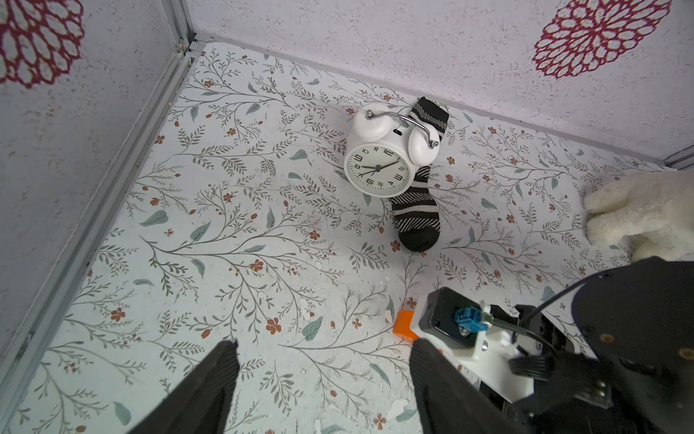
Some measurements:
distance camera to the striped sock near (416, 214) = 15.2 in
distance camera to point (88, 90) = 12.9 in
distance camera to the white alarm clock near (378, 165) = 13.5 in
distance camera to point (86, 166) = 13.5 in
distance camera to point (572, 92) = 19.8 in
